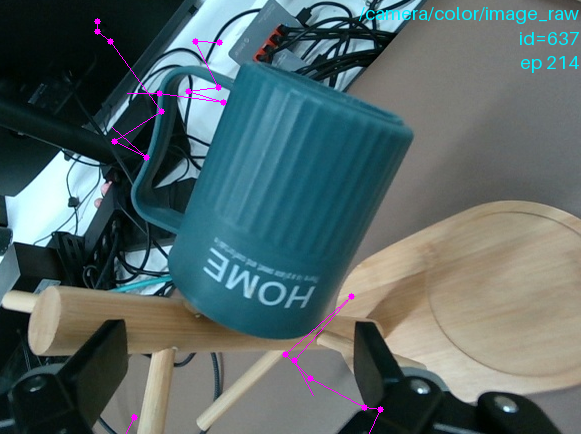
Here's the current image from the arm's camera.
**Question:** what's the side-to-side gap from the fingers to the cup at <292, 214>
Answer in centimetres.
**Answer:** Estimate: 2.0 cm to the right.

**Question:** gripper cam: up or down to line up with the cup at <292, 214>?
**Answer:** Move the hand up.

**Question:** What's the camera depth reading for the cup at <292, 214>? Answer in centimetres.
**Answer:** It's 13.1 cm away.

